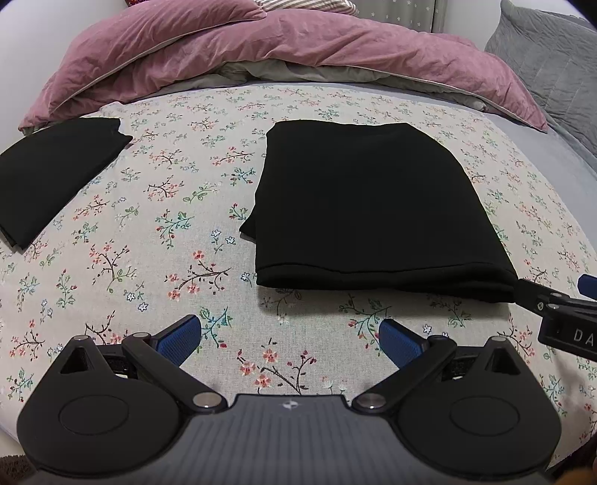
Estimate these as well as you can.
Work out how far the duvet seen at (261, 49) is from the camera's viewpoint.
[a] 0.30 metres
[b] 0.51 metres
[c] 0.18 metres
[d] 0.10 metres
b
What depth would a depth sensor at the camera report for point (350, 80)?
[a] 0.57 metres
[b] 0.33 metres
a
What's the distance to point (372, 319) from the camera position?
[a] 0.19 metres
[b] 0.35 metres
a
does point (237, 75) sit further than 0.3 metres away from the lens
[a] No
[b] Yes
b
